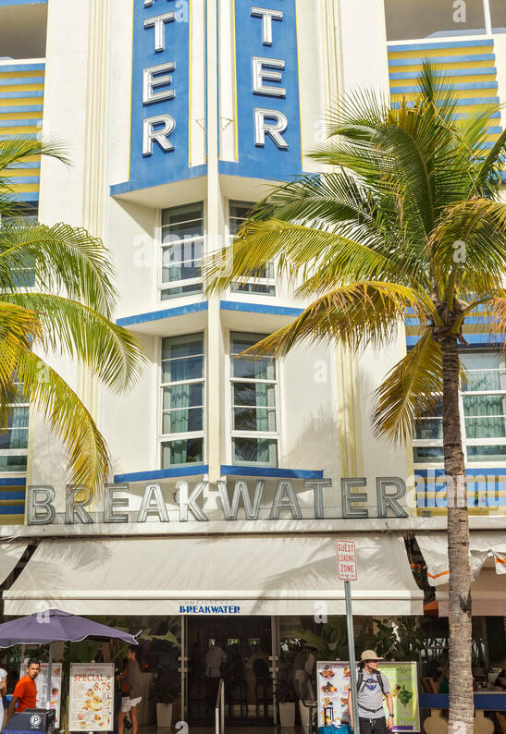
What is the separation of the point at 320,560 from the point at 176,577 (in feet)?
7.47

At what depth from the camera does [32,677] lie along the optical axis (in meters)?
14.8

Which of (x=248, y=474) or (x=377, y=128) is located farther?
(x=248, y=474)

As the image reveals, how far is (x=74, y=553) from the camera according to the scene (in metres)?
17.7

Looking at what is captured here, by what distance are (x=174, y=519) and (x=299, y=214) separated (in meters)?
6.32

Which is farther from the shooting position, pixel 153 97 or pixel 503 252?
pixel 153 97

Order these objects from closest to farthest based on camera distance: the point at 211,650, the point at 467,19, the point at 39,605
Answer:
the point at 39,605
the point at 211,650
the point at 467,19

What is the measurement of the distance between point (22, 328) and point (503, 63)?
13.6 metres

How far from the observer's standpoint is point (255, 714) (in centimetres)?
1958

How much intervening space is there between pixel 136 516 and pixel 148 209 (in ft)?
21.6

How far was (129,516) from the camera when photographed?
18.2 meters

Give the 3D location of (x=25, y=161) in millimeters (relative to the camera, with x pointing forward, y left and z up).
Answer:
(21840, 4836, 4372)

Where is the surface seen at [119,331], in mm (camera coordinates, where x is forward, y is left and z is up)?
(15364, 1962, 524)

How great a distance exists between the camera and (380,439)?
19.3 m

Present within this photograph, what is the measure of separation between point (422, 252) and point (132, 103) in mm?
9557

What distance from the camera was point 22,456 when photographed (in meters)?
20.6

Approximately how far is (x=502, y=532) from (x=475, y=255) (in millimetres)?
6707

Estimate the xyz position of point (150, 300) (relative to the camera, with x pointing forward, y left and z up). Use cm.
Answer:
(2085, 205, 132)

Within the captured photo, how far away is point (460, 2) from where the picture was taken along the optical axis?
25.0 meters

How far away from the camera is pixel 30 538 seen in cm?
1848

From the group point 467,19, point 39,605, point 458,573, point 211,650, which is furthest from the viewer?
point 467,19

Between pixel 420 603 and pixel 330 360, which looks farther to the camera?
pixel 330 360

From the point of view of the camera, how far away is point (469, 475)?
2014 cm
